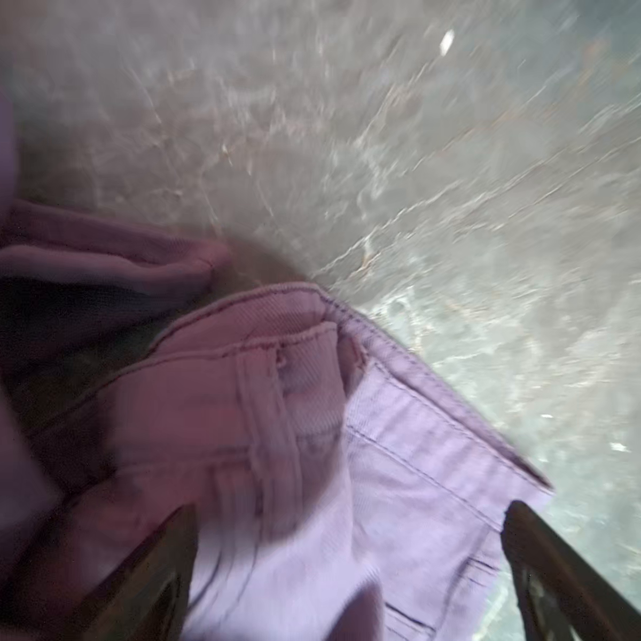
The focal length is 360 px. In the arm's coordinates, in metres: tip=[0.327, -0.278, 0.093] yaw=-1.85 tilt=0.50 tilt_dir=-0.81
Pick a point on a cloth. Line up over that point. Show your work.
Cloth: pixel (278, 419)
Where the gripper would land: (330, 487)
Error right in the picture: about -0.016 m
Error up in the picture: about 0.023 m
Picture right, in the arm's axes = (cos(yaw), sin(yaw)) = (cos(-1.85), sin(-1.85)) = (-0.276, -0.961)
Picture up, in the arm's axes = (-sin(yaw), cos(yaw)) = (0.961, -0.276)
Move = error right * picture right + error up * picture up = -0.016 * (-0.276, -0.961) + 0.023 * (0.961, -0.276) = (0.027, 0.009) m
New position = tip + move = (0.327, -0.278) + (0.027, 0.009) = (0.354, -0.269) m
Length of the move = sqrt(0.027^2 + 0.009^2) = 0.028 m
Lined up before moving (within 0.02 m)? 0.028 >= 0.02, so no
